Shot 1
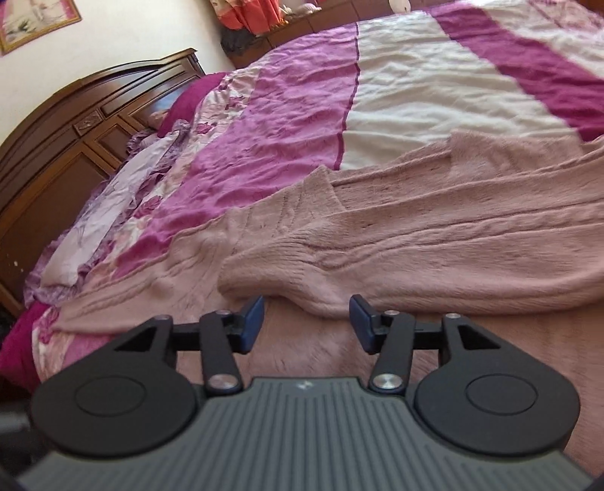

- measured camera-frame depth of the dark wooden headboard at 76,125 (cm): 93.0
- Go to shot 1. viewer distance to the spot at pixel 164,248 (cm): 40.4
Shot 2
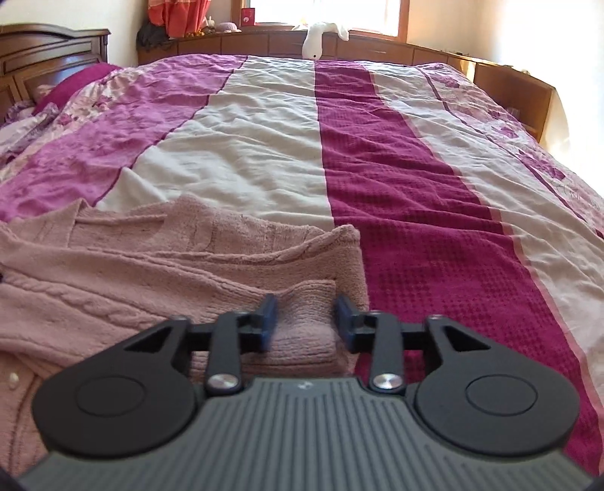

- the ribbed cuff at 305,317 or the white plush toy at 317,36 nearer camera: ribbed cuff
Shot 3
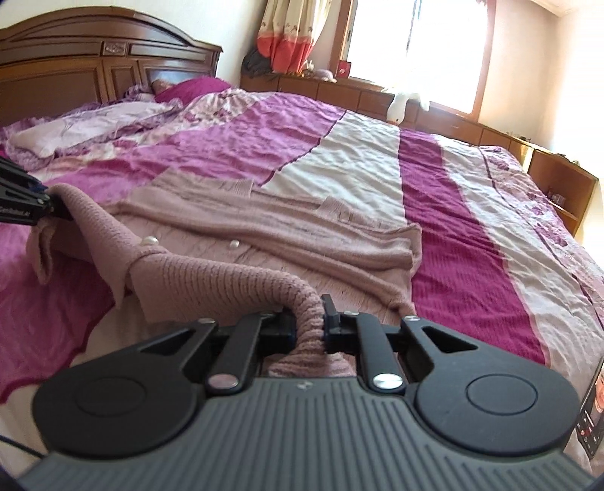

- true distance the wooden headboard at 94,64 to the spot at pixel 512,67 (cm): 341.5
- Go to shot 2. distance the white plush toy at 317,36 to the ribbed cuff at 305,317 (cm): 213.0
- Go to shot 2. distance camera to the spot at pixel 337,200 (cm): 27.5
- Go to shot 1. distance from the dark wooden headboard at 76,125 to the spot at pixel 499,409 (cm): 155.2
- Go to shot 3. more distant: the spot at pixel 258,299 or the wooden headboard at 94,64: wooden headboard at 94,64
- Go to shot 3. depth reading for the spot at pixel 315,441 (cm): 3.9
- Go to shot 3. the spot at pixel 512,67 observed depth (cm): 190.1
